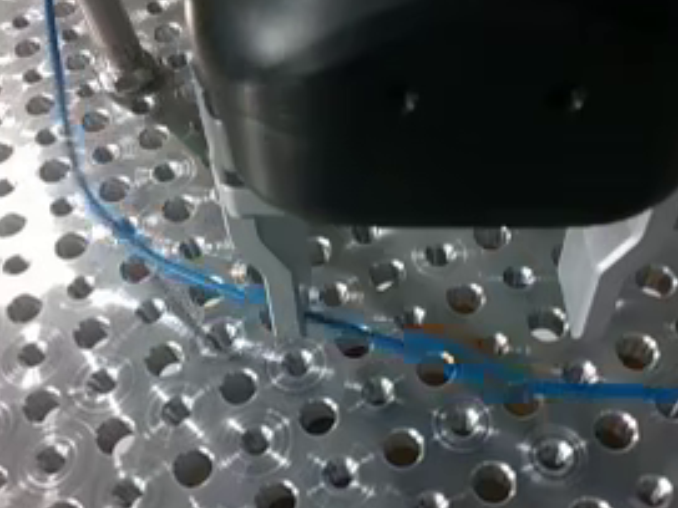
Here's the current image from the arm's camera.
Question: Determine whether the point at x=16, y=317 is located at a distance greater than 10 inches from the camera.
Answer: no

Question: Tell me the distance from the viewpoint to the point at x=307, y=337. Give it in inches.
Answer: The point at x=307, y=337 has a depth from the camera of 7.0 inches.

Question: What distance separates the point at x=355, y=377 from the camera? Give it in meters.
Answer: The distance between the lens and the point at x=355, y=377 is 0.170 meters.

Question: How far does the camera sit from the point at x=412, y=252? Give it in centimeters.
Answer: From the viewpoint of this photo, the point at x=412, y=252 is 18.8 centimeters away.

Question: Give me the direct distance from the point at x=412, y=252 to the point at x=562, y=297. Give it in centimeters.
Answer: distance from the point at x=412, y=252 to the point at x=562, y=297 is roughly 3.8 centimeters

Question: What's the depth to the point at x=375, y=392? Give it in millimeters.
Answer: Looking through the camera, the point at x=375, y=392 is about 169 millimeters away.

